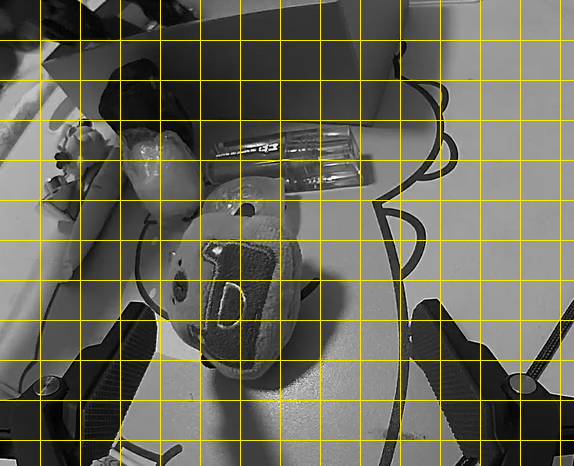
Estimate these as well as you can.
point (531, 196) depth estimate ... 129 millimeters
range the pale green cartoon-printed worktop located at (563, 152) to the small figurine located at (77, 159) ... 266 millimeters
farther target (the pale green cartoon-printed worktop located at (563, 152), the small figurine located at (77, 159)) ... the small figurine
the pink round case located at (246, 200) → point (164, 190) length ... 38 millimeters
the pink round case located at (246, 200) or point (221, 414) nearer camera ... point (221, 414)
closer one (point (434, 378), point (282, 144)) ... point (434, 378)
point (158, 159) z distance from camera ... 158 millimeters
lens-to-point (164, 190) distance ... 163 millimeters
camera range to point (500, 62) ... 169 millimeters
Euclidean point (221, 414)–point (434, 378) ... 77 millimeters
